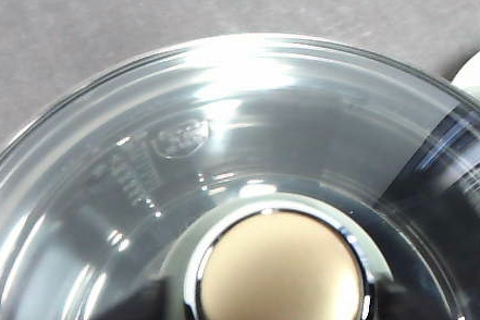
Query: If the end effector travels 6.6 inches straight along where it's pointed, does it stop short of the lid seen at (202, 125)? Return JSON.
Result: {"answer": false}
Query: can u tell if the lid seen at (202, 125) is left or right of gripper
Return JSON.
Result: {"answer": "left"}
